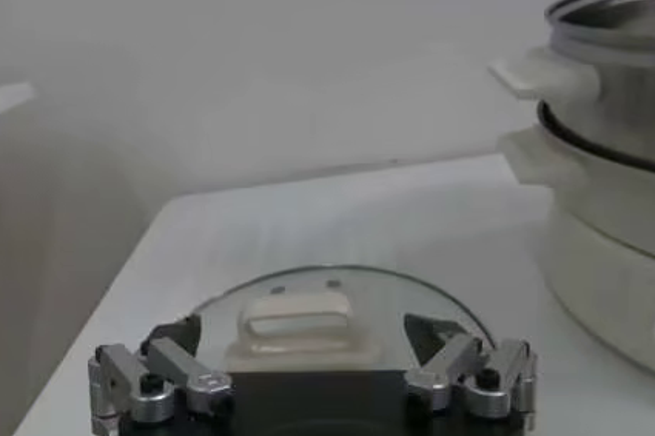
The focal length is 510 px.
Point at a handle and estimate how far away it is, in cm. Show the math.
Location: (544, 77)
Edge pixels: (493, 76), (597, 76)
Apparent span = 597 - 493 = 104 px
Physical span ≈ 6.1 cm
Distance from the camera = focal length * physical span / apparent span = 510 * 6.1 / 104 = 29.9 cm
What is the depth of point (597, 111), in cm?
30.1
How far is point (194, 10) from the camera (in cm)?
68.0
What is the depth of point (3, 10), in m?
0.71
